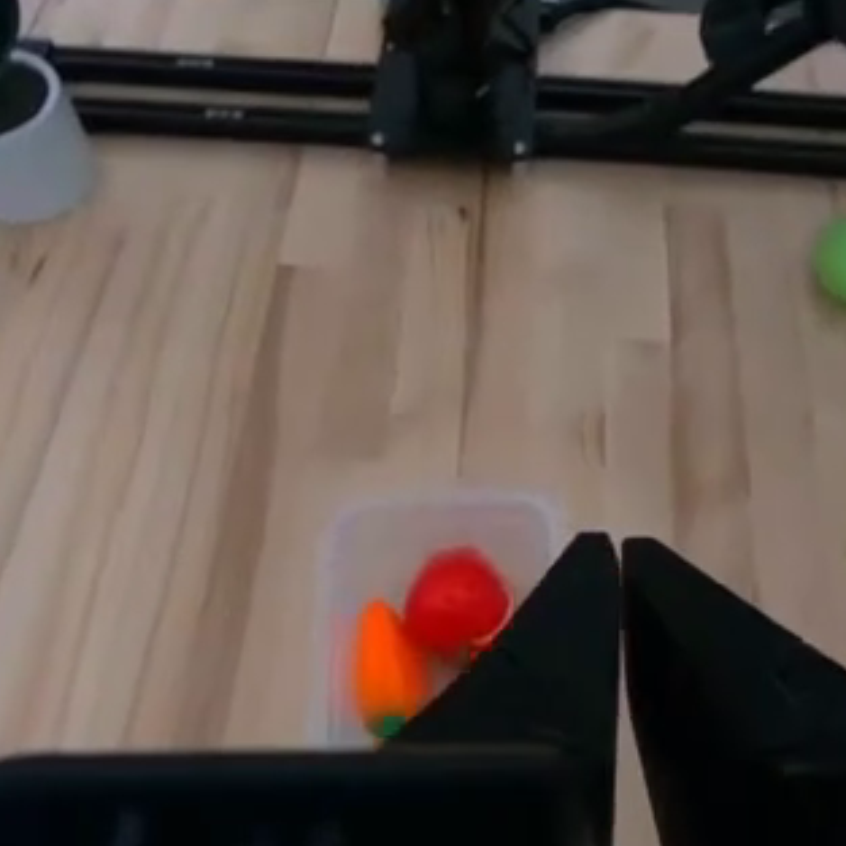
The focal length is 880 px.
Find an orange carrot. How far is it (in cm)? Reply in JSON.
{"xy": [385, 660], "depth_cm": 45.0}
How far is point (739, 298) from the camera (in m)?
0.629
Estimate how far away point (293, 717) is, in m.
0.476
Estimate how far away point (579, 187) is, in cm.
67.2
